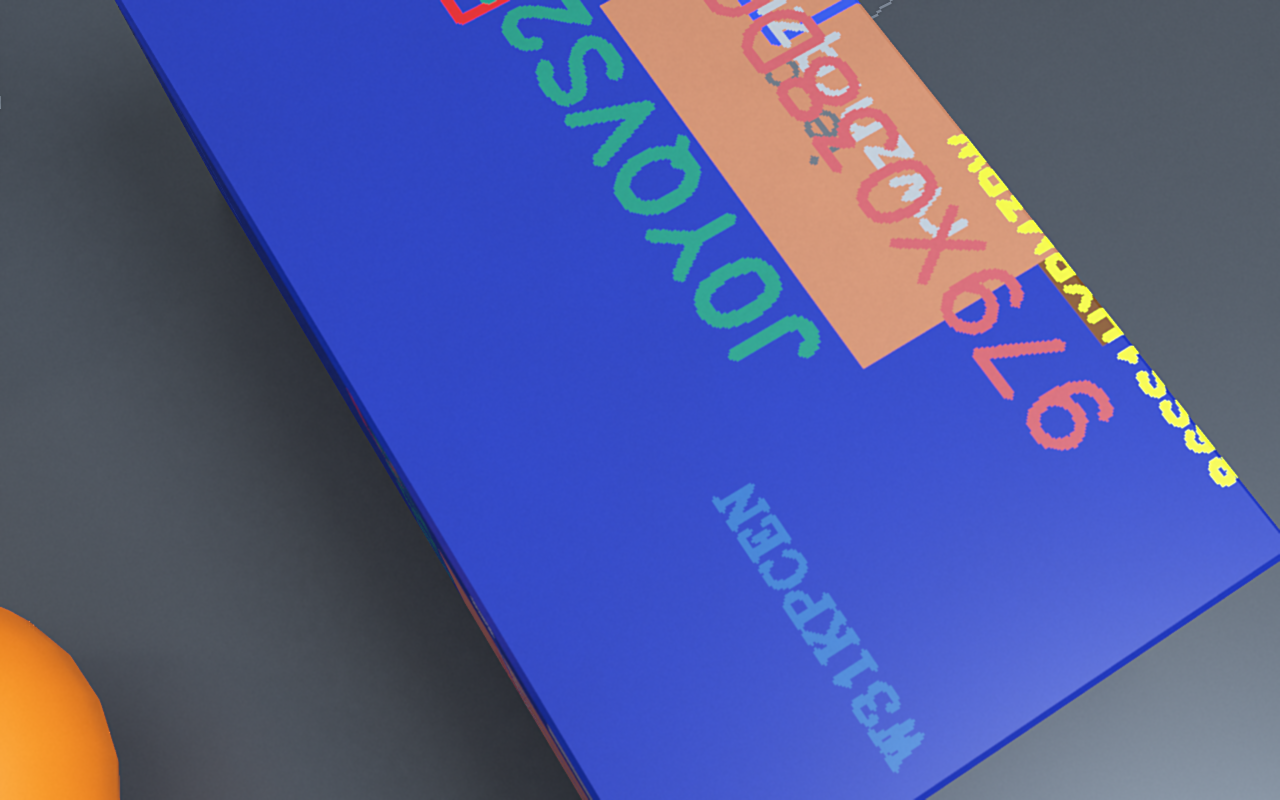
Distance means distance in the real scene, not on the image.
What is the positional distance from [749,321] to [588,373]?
0.90 inches

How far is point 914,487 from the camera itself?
0.194m

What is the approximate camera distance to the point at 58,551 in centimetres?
25.5

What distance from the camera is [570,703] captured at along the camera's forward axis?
0.607ft

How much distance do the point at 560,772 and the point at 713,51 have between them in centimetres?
11.5

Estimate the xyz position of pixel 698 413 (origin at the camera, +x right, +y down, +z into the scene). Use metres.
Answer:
(0.008, 0.002, 0.198)

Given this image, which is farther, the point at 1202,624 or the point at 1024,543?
the point at 1202,624

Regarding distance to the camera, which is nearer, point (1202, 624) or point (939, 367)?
point (939, 367)

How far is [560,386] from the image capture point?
19.9 cm

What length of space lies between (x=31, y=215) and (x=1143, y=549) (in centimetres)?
20.2

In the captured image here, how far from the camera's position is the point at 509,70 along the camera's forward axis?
216mm

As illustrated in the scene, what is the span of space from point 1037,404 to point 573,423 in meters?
0.061

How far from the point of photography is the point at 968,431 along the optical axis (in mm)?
197

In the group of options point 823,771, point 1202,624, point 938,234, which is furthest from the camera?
point 1202,624

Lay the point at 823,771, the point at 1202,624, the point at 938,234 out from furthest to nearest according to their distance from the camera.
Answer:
the point at 1202,624, the point at 938,234, the point at 823,771

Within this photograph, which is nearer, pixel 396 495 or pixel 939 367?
pixel 939 367

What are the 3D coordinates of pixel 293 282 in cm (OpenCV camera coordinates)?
(-4.7, -1.6, 20.4)

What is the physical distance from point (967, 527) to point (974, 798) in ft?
0.226

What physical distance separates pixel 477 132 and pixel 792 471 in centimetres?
6.6

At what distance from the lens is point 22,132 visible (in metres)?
0.283

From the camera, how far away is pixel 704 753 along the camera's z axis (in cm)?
18.3

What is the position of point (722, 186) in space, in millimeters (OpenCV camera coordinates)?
(11, -30, 209)

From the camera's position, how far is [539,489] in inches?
7.65
